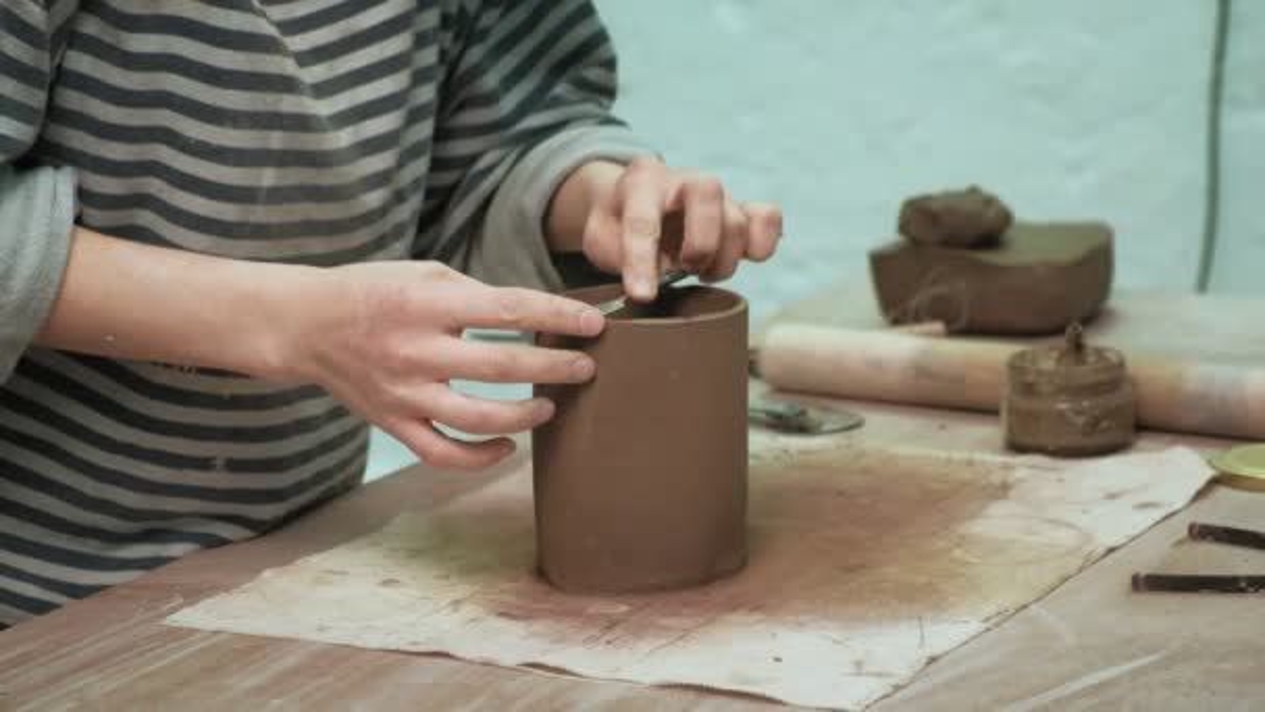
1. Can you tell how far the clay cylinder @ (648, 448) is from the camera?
~144.5 centimetres.
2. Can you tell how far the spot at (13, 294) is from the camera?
~139.7 centimetres.
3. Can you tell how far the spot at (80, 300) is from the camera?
~142.0 centimetres.
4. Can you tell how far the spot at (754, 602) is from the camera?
~144.3 centimetres.
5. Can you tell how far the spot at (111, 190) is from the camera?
~152.4 centimetres.
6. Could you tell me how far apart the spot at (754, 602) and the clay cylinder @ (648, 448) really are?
~10.3 centimetres.
